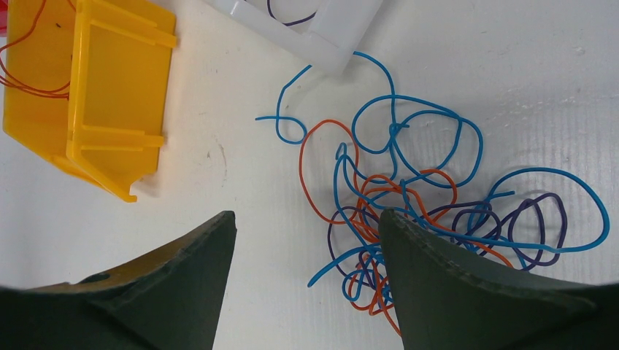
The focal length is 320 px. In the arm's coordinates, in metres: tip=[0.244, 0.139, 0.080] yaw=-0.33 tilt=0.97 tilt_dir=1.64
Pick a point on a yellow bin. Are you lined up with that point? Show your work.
Yellow bin: pixel (99, 45)
Going straight down, the gripper lands at: (356, 203)
Offset right in the picture ≈ -0.170 m
Offset up in the picture ≈ 0.114 m
Picture right, in the arm's axes = (cos(yaw), sin(yaw)) = (cos(-0.33), sin(-0.33)) = (0.946, -0.324)
Picture up, in the arm's axes = (-sin(yaw), cos(yaw)) = (0.324, 0.946)
Move = offset right · picture right + offset up · picture up = -0.170 · (0.946, -0.324) + 0.114 · (0.324, 0.946) = (-0.124, 0.163) m
Goal = tip + move = (0.244, 0.139) + (-0.124, 0.163) = (0.120, 0.302) m
Distance to move = √((-0.124)² + 0.163²) = 0.205 m
Lined up (within 0.02 m)? 0.205 ≥ 0.02, so no
